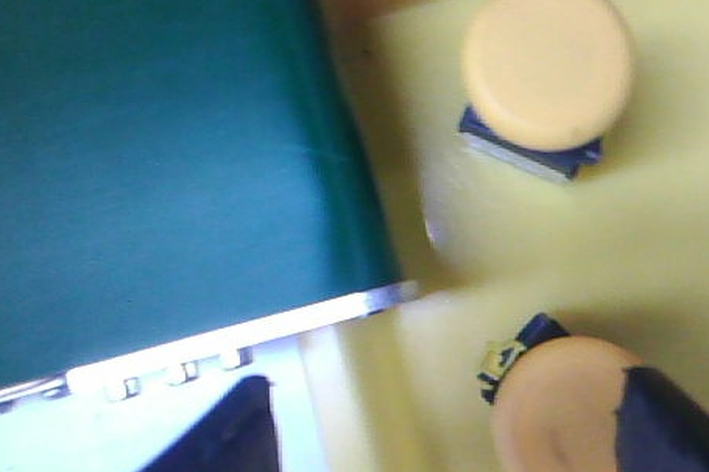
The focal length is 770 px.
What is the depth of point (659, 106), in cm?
24.5
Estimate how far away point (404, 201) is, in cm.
24.7
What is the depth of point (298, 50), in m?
0.180
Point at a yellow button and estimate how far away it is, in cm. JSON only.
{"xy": [547, 49], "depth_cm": 17.0}
